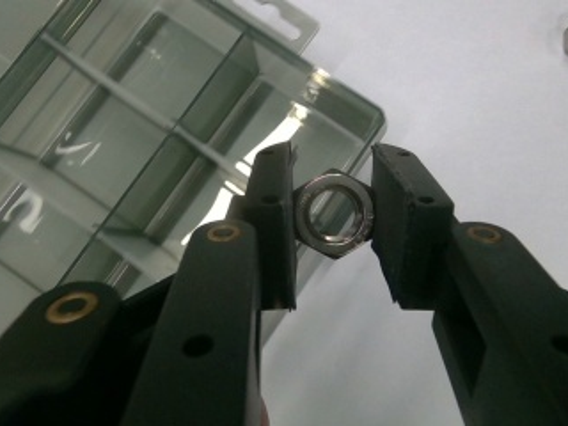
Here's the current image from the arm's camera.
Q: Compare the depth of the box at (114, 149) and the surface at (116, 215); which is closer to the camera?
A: The surface at (116, 215).
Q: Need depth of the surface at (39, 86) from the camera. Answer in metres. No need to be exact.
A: 0.19 metres.
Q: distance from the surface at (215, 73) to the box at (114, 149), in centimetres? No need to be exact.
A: 7 centimetres.
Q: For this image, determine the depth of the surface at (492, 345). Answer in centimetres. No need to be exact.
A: 6 centimetres.
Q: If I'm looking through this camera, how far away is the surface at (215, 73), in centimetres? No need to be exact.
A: 15 centimetres.
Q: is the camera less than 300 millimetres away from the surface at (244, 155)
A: Yes.
